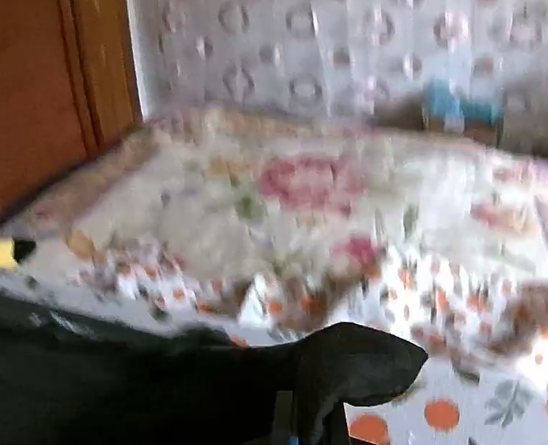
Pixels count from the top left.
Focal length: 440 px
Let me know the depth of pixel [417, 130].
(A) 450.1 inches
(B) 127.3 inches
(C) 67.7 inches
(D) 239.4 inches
C
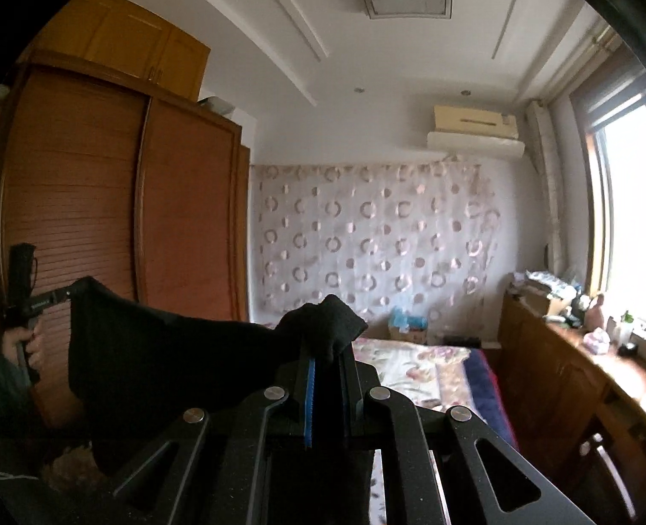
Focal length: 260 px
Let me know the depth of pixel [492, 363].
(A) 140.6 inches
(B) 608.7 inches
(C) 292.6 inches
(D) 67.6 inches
D
